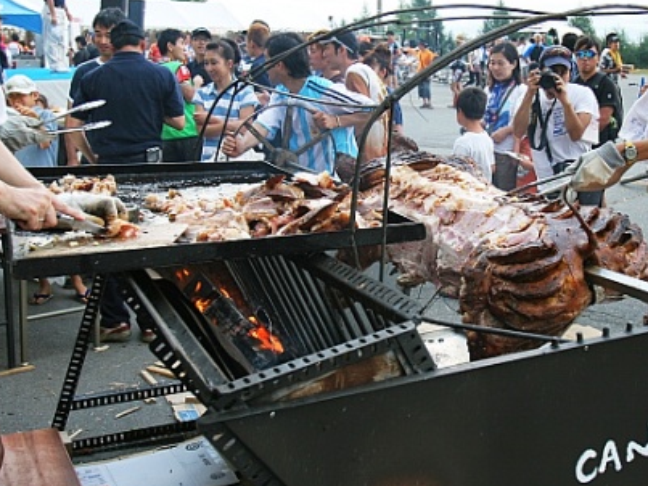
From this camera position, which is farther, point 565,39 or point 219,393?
point 565,39

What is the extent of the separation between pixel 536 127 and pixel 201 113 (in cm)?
289

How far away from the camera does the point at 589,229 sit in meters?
2.70

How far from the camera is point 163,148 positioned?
6.50m

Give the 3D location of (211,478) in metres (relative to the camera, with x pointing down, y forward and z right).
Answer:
(0.87, 3.24, -0.41)

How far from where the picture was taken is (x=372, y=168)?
12.7 ft

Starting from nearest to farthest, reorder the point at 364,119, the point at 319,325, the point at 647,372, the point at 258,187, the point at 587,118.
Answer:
the point at 647,372 < the point at 319,325 < the point at 258,187 < the point at 364,119 < the point at 587,118

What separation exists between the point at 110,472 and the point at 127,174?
1274mm

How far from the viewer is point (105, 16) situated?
21.1 ft

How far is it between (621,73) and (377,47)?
5171mm

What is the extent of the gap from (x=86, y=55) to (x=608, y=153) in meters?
10.6

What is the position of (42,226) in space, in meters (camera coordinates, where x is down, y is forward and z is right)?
(-0.05, 2.28, -0.72)

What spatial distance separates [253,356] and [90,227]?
58 cm

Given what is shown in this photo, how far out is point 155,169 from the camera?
390 cm

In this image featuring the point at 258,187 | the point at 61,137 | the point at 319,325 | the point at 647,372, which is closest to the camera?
the point at 647,372

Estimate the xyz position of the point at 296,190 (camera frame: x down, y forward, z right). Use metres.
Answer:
(-0.19, 3.06, -0.10)

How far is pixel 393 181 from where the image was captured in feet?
12.8

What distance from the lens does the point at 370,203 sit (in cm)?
343

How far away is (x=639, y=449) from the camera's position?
6.94 ft

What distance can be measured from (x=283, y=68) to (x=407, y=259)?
224cm

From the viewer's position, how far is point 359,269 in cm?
249

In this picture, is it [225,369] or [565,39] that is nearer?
[225,369]

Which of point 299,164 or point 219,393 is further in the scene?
point 299,164
